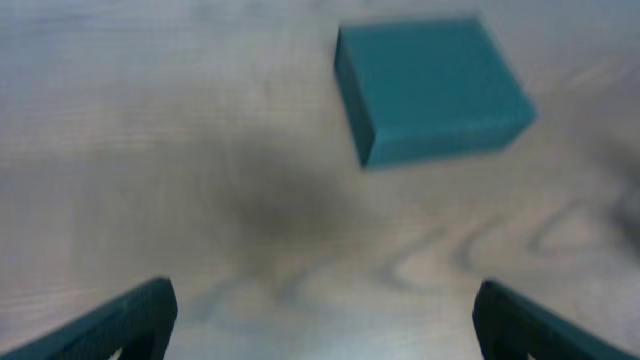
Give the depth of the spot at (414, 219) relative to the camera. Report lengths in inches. approximately 15.7 inches
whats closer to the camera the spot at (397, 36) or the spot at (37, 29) the spot at (397, 36)
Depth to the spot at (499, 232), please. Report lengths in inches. approximately 15.8 inches
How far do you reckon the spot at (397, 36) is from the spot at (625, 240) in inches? approximately 15.3 inches
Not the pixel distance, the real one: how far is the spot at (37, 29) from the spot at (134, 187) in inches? approximately 13.0 inches
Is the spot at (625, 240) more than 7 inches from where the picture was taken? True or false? true
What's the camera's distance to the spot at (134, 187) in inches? approximately 15.4 inches
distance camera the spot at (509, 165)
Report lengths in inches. approximately 17.6 inches
